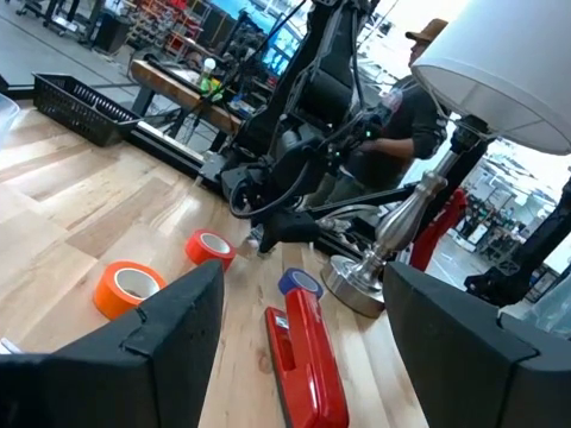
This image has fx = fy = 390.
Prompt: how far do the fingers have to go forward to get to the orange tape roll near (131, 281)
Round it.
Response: 22 cm

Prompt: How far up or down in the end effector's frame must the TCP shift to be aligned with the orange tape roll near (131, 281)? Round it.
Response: Down 13 cm

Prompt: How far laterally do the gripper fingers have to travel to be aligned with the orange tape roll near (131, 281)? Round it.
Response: Left 14 cm

